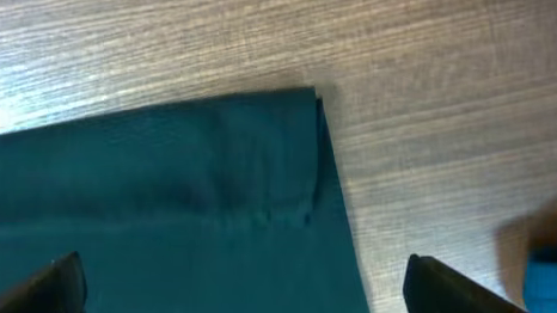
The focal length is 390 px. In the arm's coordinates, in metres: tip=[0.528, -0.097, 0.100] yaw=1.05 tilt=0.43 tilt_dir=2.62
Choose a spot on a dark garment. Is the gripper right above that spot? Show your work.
Dark garment: at (187, 190)
Where the gripper would land: (254, 199)
Offset right in the image ≈ -0.035 m
Offset up in the image ≈ 0.003 m
Image right, in the arm's axes = (cos(yaw), sin(yaw)) = (cos(1.05), sin(1.05)) = (0.498, 0.867)
Image up, in the arm's axes = (-sin(yaw), cos(yaw)) = (-0.867, 0.498)
Move = offset right × image right + offset up × image up = -0.035 × (0.498, 0.867) + 0.003 × (-0.867, 0.498) = (-0.020, -0.029) m
Target = tip + move = (0.528, -0.097) + (-0.020, -0.029) = (0.508, -0.126) m
Distance to move = √((-0.020)² + (-0.029)²) = 0.035 m
Lined up (within 0.02 m)? 0.035 ≥ 0.02, so no
